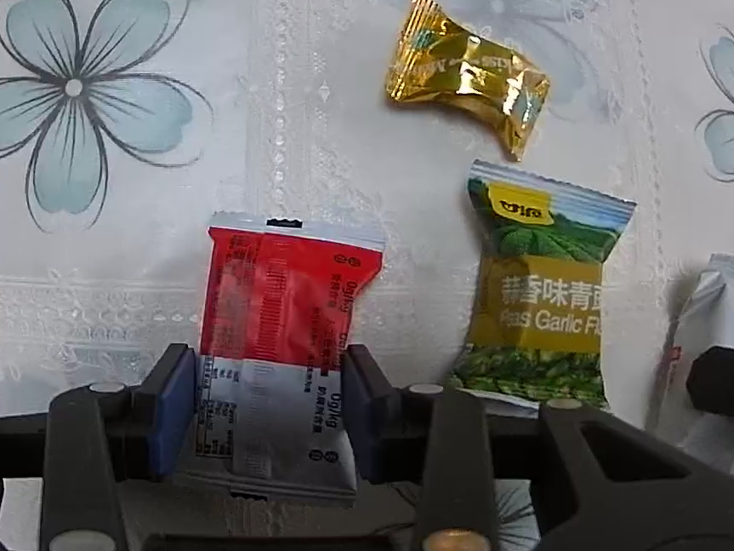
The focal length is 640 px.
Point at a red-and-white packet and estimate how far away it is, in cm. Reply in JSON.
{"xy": [282, 289], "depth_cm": 15.7}
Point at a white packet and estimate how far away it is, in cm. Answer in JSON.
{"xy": [722, 312], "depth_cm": 15.8}
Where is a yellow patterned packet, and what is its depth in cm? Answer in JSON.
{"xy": [443, 62], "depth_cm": 17.5}
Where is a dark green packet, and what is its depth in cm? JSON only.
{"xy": [532, 342], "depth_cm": 15.2}
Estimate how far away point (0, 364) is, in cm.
17.4
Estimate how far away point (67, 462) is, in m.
0.078
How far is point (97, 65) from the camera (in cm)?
18.6
